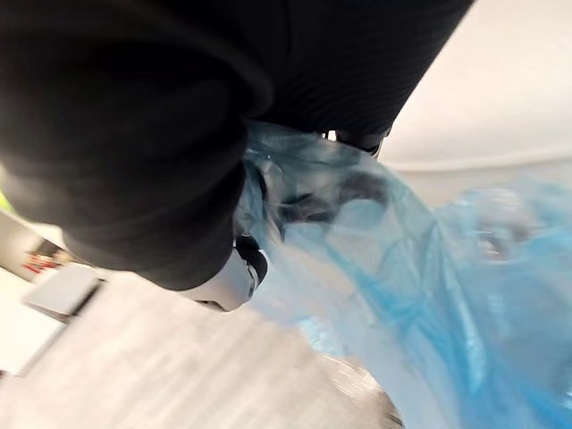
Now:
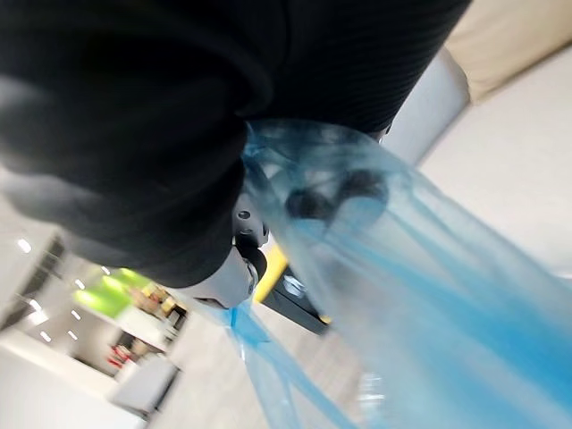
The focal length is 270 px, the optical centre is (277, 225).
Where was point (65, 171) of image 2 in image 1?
on the gripper
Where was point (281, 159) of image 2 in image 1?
moved
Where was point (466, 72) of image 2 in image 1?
out of view
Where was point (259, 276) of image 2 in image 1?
on the gripper
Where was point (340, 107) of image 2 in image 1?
on the gripper
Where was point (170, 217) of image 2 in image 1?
on the gripper
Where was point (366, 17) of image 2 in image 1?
on the gripper
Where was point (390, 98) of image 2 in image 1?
on the gripper
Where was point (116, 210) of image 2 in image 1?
on the gripper
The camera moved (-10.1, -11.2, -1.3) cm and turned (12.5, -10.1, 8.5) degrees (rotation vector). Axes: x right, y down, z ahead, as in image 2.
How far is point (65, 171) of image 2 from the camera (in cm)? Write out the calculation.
Match in image 1: it moves with the camera, so can't triangulate
Depth by eye ≈ 4.6 cm
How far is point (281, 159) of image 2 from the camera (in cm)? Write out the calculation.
Match in image 1: it moved, so can't triangulate
Depth by eye ≈ 9.7 cm
